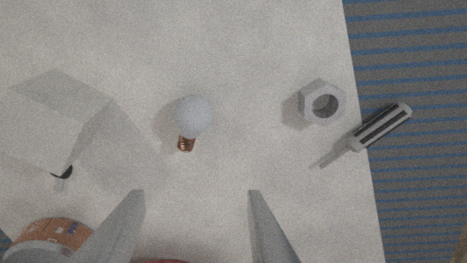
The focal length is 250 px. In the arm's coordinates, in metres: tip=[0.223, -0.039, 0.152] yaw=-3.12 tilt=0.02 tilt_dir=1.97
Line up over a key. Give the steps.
Key: pixel (62, 179)
Spot straight below the gripper: (206, 109)
Error right in the image ~ -0.140 m
Error up in the image ~ -0.081 m
Image right, in the arm's axes = (cos(yaw), sin(yaw)) = (cos(-3.12), sin(-3.12)) = (-1.000, -0.022)
Image up, in the arm's axes = (-sin(yaw), cos(yaw)) = (0.022, -1.000)
Move = error right * image right + error up * image up = -0.140 * (-1.000, -0.022) + (-0.081) * (0.022, -1.000) = (0.138, 0.084) m
New position = tip + move = (0.223, -0.039) + (0.138, 0.084) = (0.361, 0.045) m
Distance to move = sqrt(0.138**2 + 0.084**2) = 0.162 m
Lined up before moving (within 0.02 m)? 0.162 >= 0.02, so no
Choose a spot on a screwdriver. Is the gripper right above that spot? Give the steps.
Screwdriver: pixel (374, 130)
Spot straight below the gripper: (206, 109)
Error right in the image ~ 0.138 m
Error up in the image ~ -0.024 m
Image right, in the arm's axes = (cos(yaw), sin(yaw)) = (cos(-3.12), sin(-3.12)) = (-1.000, -0.022)
Image up, in the arm's axes = (-sin(yaw), cos(yaw)) = (0.022, -1.000)
Move = error right * image right + error up * image up = 0.138 * (-1.000, -0.022) + (-0.024) * (0.022, -1.000) = (-0.139, 0.021) m
New position = tip + move = (0.223, -0.039) + (-0.139, 0.021) = (0.084, -0.018) m
Distance to move = sqrt((-0.139)**2 + 0.021**2) = 0.141 m
Lined up (within 0.02 m)? 0.141 >= 0.02, so no
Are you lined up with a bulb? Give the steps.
Bulb: pixel (191, 119)
Spot straight below the gripper: (206, 109)
Error right in the image ~ -0.011 m
Error up in the image ~ -0.005 m
Image right, in the arm's axes = (cos(yaw), sin(yaw)) = (cos(-3.12), sin(-3.12)) = (-1.000, -0.022)
Image up, in the arm's axes = (-sin(yaw), cos(yaw)) = (0.022, -1.000)
Move = error right * image right + error up * image up = -0.011 * (-1.000, -0.022) + (-0.005) * (0.022, -1.000) = (0.011, 0.005) m
New position = tip + move = (0.223, -0.039) + (0.011, 0.005) = (0.234, -0.034) m
Distance to move = sqrt(0.011**2 + 0.005**2) = 0.012 m
Lined up (within 0.02 m)? 0.012 < 0.02, so yes
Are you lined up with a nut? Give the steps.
Nut: pixel (327, 110)
Spot straight below the gripper: (206, 109)
Error right in the image ~ 0.100 m
Error up in the image ~ -0.009 m
Image right, in the arm's axes = (cos(yaw), sin(yaw)) = (cos(-3.12), sin(-3.12)) = (-1.000, -0.022)
Image up, in the arm's axes = (-sin(yaw), cos(yaw)) = (0.022, -1.000)
Move = error right * image right + error up * image up = 0.100 * (-1.000, -0.022) + (-0.009) * (0.022, -1.000) = (-0.100, 0.007) m
New position = tip + move = (0.223, -0.039) + (-0.100, 0.007) = (0.123, -0.032) m
Distance to move = sqrt((-0.100)**2 + 0.007**2) = 0.100 m
Lined up (within 0.02 m)? 0.100 >= 0.02, so no
